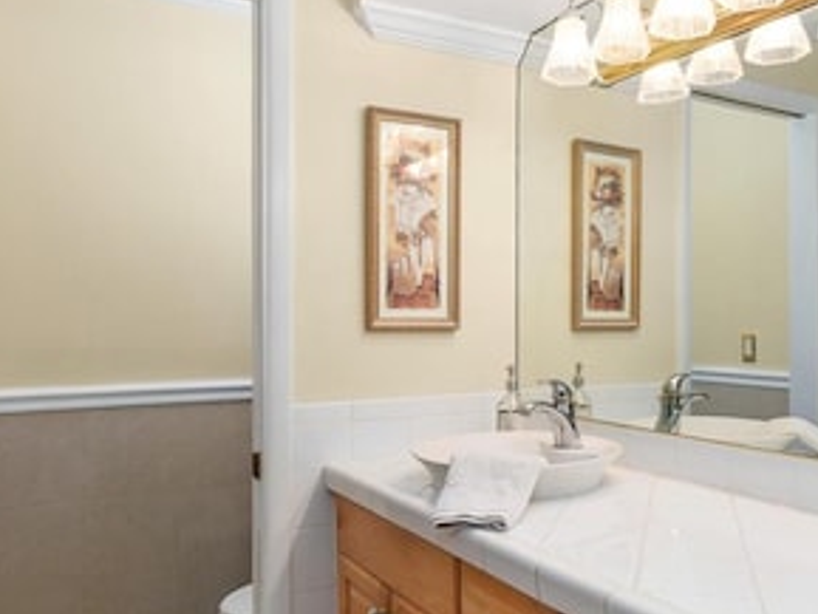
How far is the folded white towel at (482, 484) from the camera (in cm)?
136.2
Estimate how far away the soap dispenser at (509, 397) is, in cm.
206.0
